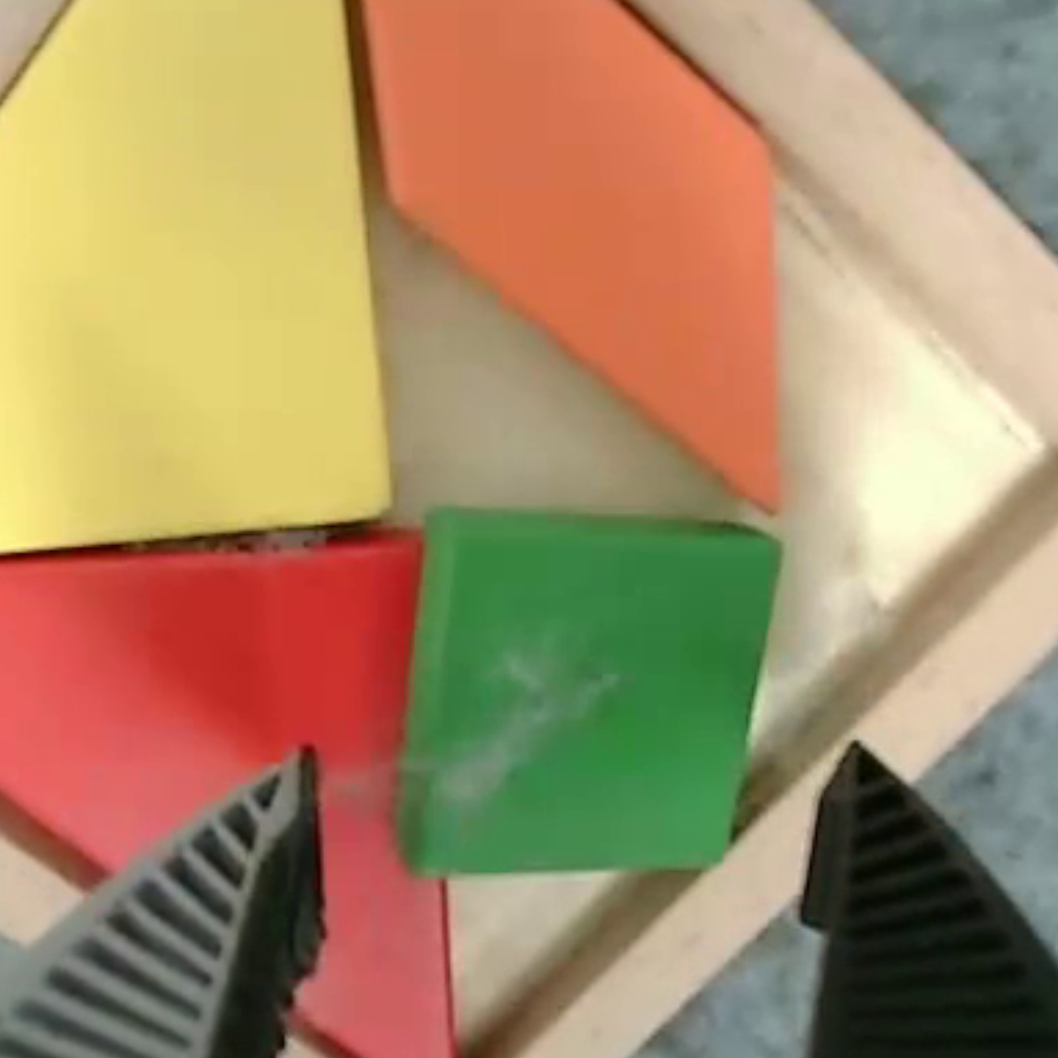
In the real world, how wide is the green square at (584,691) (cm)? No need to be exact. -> 3 cm
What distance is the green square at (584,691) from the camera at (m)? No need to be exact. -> 0.12 m
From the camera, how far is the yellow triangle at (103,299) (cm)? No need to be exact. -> 12 cm
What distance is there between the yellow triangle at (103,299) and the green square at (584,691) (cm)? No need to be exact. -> 6 cm
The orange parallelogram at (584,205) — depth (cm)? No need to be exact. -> 11 cm
